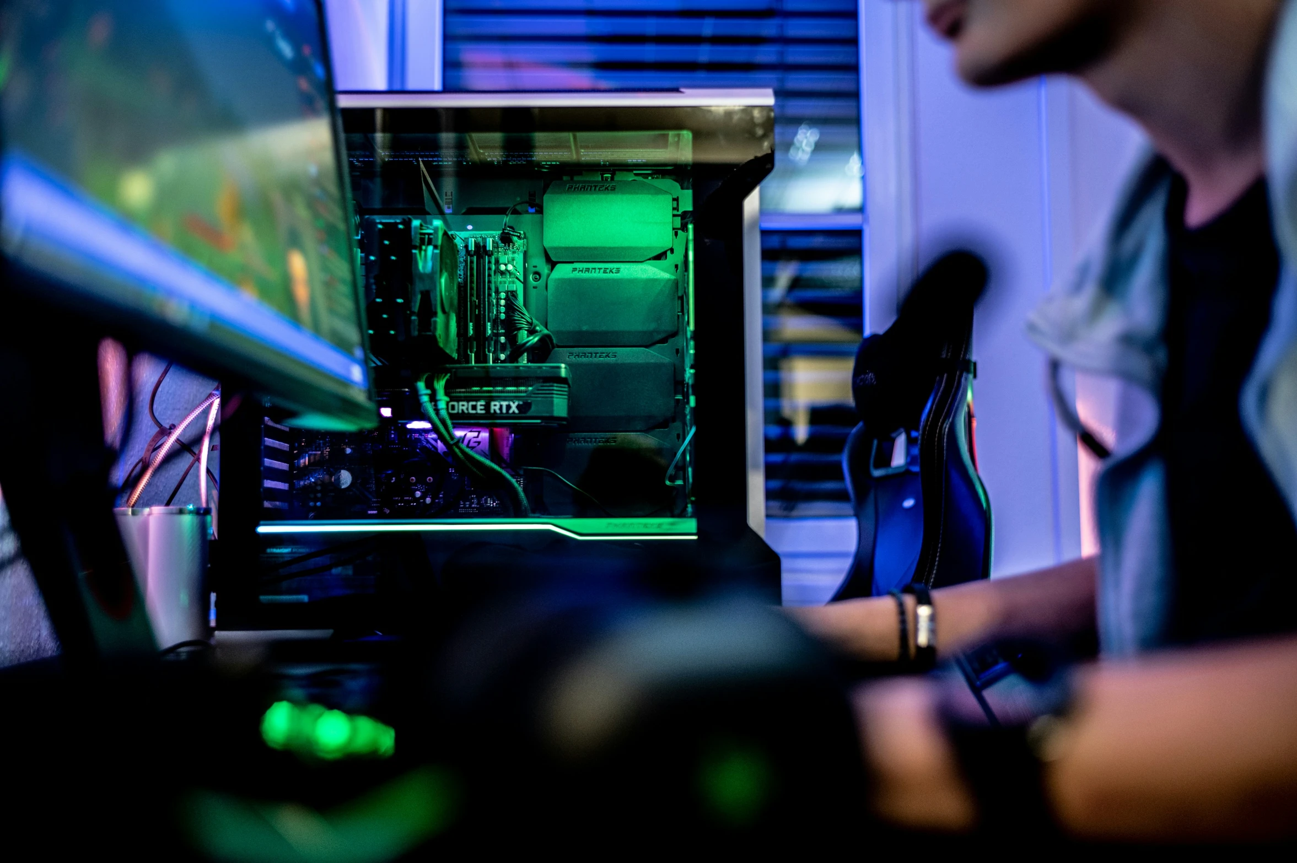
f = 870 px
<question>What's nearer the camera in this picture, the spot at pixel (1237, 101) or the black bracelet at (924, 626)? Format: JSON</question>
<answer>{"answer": "spot at pixel (1237, 101)"}</answer>
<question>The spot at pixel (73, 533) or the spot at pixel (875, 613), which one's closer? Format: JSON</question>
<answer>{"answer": "spot at pixel (73, 533)"}</answer>
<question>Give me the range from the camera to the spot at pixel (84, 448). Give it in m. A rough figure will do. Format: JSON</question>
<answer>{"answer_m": 0.44}</answer>
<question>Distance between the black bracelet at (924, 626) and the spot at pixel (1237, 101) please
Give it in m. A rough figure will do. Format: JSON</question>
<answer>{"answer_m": 0.35}</answer>
